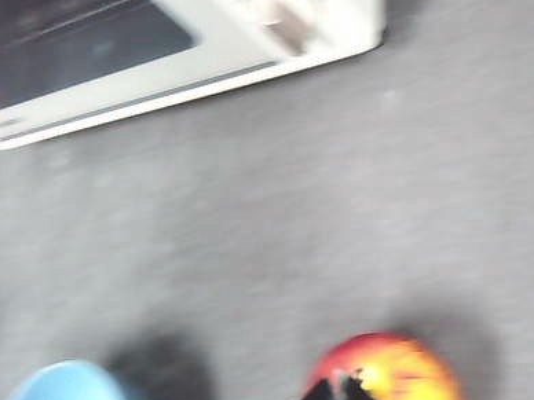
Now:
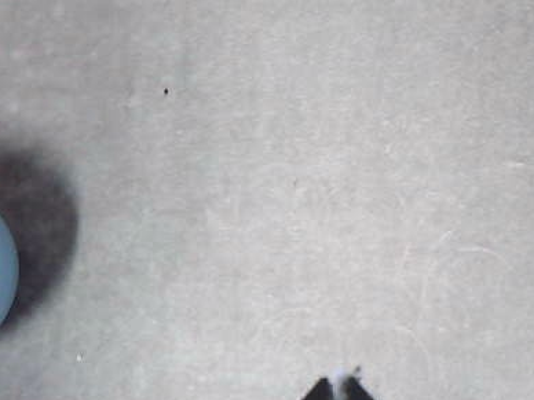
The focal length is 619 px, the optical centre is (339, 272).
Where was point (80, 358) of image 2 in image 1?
out of view
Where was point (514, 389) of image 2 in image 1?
out of view
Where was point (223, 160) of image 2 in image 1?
hidden
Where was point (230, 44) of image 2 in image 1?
[349, 228]
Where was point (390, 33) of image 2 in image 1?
[508, 207]
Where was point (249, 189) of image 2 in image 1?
hidden
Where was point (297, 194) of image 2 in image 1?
hidden
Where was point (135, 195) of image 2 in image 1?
[264, 379]
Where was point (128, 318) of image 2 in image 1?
out of view
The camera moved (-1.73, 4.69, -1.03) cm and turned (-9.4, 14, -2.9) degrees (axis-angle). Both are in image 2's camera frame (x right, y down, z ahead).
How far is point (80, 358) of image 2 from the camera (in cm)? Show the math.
In image 1: out of view, so can't triangulate
Estimated depth ~ 37.7 cm
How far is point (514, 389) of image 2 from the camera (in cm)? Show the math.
In image 1: out of view, so can't triangulate
Estimated depth ~ 31.8 cm
